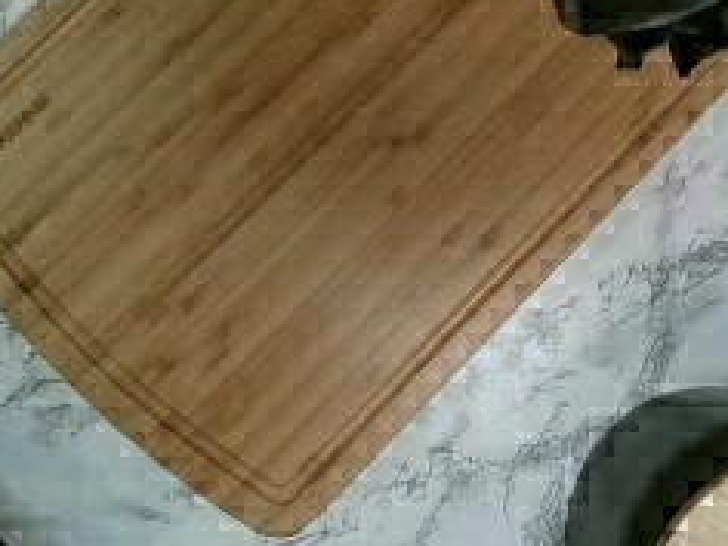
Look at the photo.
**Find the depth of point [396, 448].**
51.1 cm

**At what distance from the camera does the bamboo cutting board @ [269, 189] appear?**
51.3 cm

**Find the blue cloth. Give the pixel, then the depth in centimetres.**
I don't see a blue cloth.

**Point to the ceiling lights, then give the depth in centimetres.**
I don't see any ceiling lights in this image.

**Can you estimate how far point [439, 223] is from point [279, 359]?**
11.0 cm

